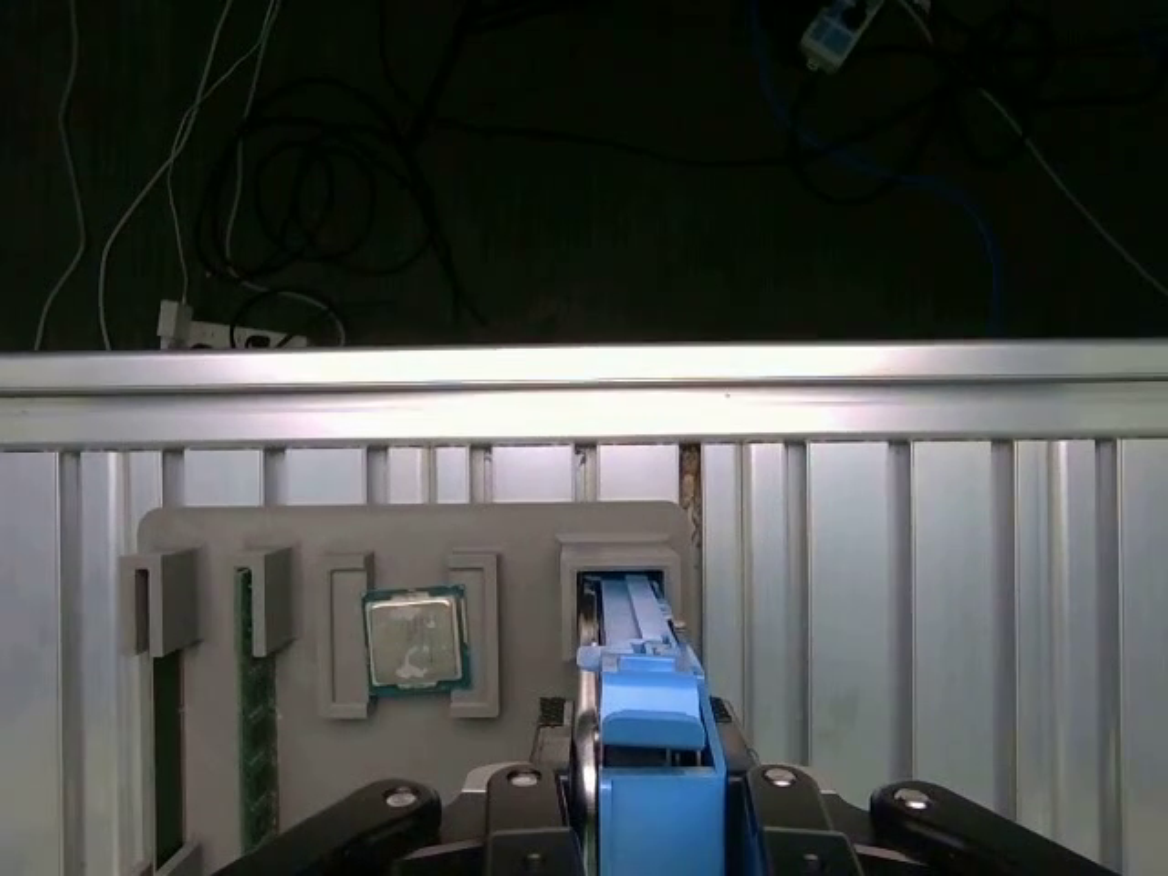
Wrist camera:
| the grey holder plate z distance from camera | 26.9 centimeters |
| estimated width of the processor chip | 3.7 centimeters |
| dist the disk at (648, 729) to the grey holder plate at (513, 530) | 15.4 centimeters |
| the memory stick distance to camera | 24.6 centimeters |
